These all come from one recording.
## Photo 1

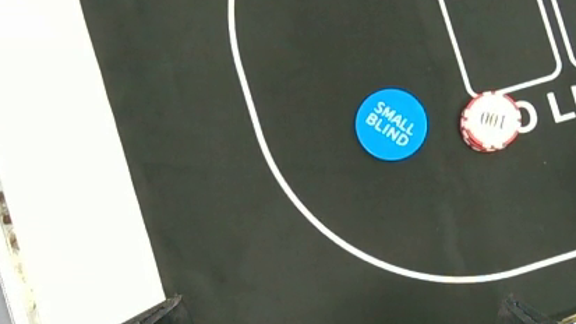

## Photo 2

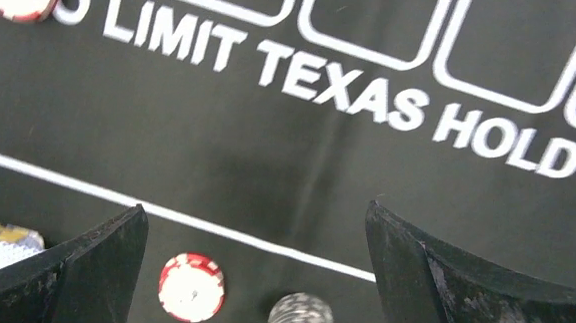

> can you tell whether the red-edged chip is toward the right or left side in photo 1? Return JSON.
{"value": "right"}
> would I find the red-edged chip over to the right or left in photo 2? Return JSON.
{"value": "left"}
